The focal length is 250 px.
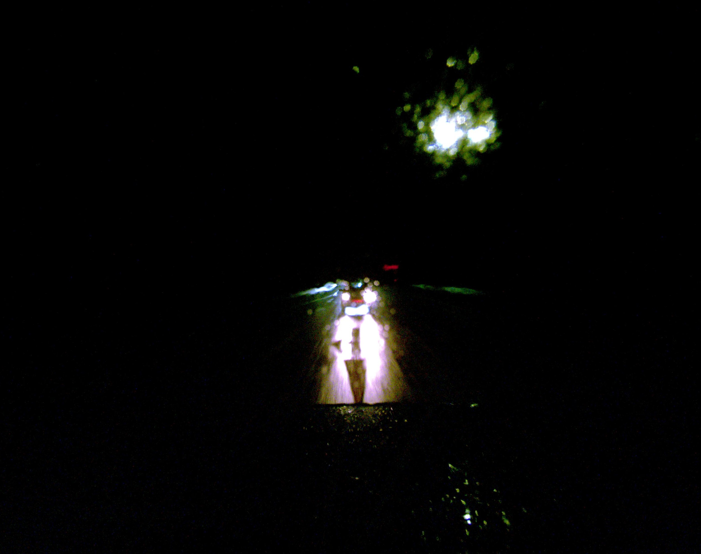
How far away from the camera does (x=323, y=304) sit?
52.5 ft

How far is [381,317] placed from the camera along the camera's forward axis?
10253mm

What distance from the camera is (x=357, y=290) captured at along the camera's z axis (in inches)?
481

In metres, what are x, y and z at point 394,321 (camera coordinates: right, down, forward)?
(1.62, 1.57, 9.33)

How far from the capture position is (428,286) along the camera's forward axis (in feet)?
71.1

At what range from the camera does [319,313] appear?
12.2m

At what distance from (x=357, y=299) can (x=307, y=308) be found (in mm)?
3269

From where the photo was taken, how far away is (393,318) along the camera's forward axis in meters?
9.93

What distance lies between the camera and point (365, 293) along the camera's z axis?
13.2 metres

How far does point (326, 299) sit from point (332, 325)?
1101cm

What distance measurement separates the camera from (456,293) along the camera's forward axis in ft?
51.2

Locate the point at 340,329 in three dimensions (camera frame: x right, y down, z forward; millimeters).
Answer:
(-358, 1647, 8101)

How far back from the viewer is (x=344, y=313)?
12.0 m

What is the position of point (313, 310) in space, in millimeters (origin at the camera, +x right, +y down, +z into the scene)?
(-2049, 1644, 13150)
